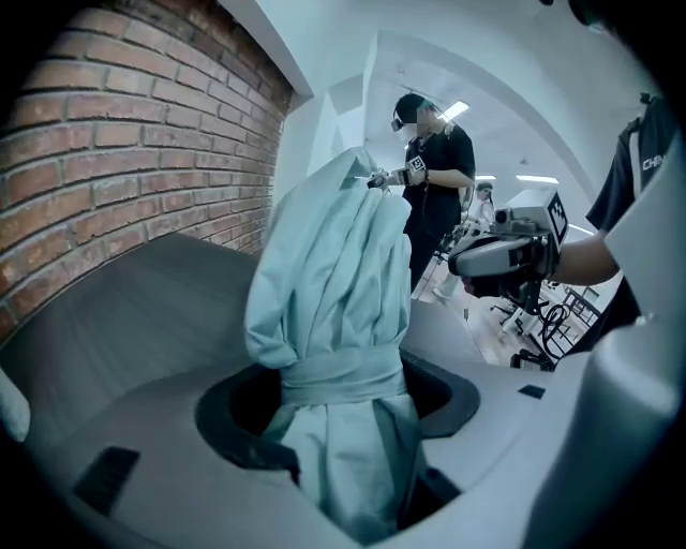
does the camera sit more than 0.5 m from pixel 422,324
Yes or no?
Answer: no
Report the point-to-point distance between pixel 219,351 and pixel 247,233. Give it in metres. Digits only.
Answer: 0.753
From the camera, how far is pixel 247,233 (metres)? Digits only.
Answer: 0.747
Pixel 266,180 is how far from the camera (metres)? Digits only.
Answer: 0.760
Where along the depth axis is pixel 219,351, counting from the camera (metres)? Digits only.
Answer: 0.147
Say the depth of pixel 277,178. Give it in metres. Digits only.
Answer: 0.823
